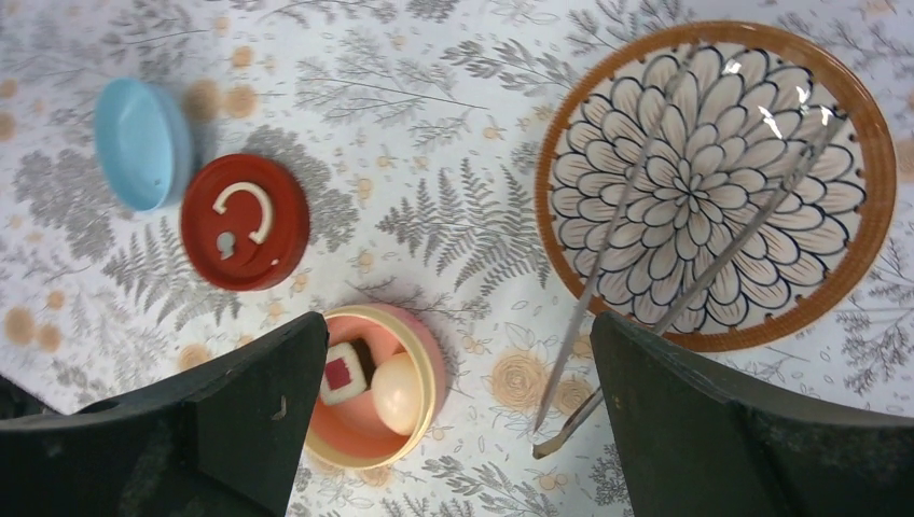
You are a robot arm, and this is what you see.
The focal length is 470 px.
Pushing the white egg at (395, 381) over toward the red lid at (243, 187): left or right, camera view?
(A) left
(B) right
Answer: A
If the photo were rotated a quarter turn clockwise, would the patterned dish at (760, 92) end up nearer the bottom or top?
(A) top
(B) bottom
Answer: B
If the two objects switched spots, which would shift right in the camera's view, the white egg at (395, 381) or the red lid at (243, 187)?
(A) the white egg
(B) the red lid
Answer: B
